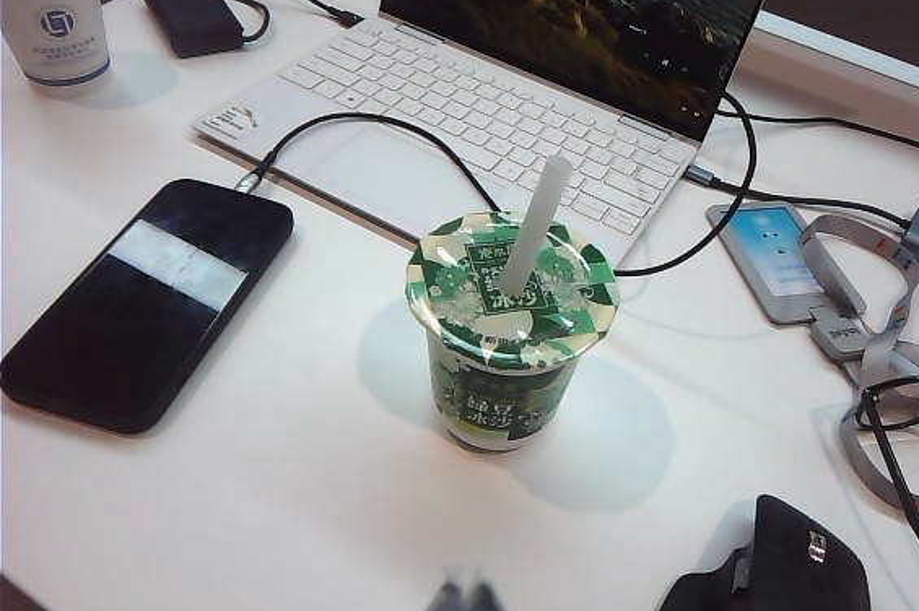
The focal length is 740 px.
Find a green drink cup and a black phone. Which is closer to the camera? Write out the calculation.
Green drink cup: at (505, 351), depth ≈ 28.6 cm
Black phone: at (109, 355), depth ≈ 36.2 cm
Comparison: 28.6 < 36.2
Closer to the camera: green drink cup
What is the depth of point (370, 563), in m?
0.320
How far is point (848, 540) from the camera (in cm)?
35.8
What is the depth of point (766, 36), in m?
0.708
